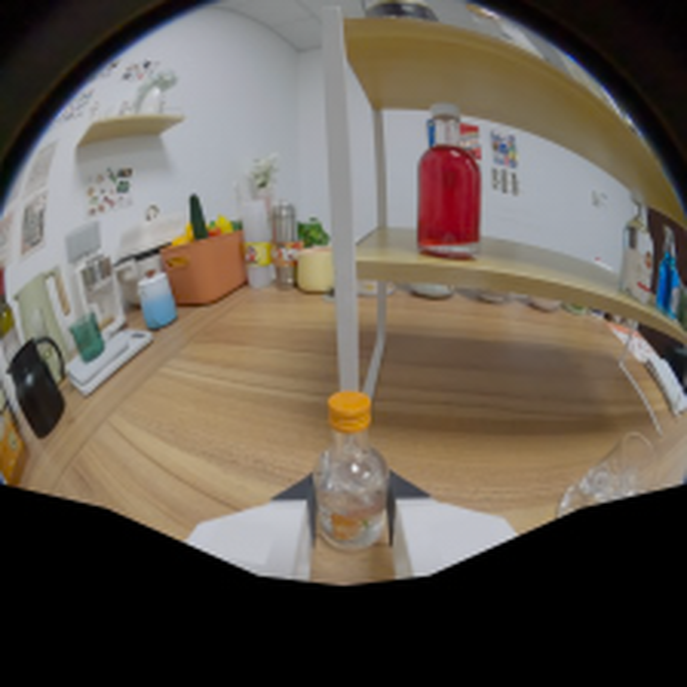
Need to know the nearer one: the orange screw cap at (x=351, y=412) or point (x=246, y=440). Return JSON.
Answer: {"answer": "orange screw cap at (x=351, y=412)"}
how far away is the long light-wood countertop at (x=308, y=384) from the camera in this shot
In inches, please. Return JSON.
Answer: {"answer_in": 11.8}
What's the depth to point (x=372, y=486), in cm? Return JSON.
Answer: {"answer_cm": 10.2}
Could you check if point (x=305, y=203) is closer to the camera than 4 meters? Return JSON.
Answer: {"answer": true}
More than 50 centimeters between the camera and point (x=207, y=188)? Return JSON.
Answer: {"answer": true}
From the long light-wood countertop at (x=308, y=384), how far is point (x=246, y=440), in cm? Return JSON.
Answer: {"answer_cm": 9.8}
